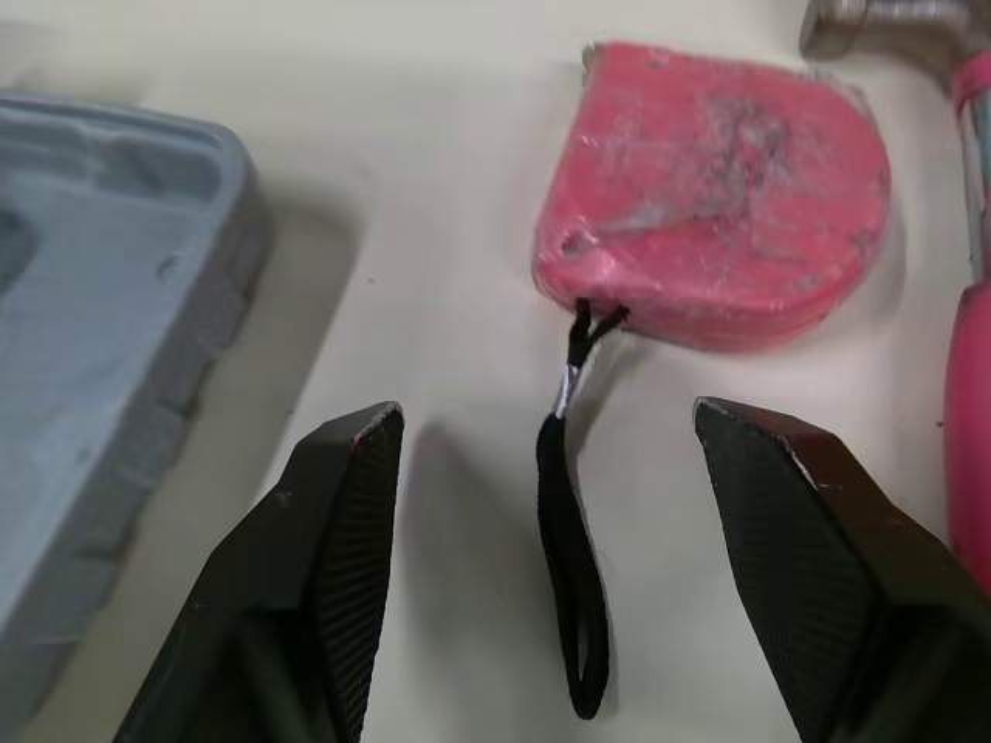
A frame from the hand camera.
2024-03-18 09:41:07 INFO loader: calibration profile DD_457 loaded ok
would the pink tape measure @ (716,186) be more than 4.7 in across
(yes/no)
No

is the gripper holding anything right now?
no, its jaws are open and not gripping anything.

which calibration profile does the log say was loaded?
DD_457

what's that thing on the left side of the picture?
it's a grey plastic tray with raised edges.

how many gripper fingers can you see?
two

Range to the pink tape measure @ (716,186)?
4.5 in

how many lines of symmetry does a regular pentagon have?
five

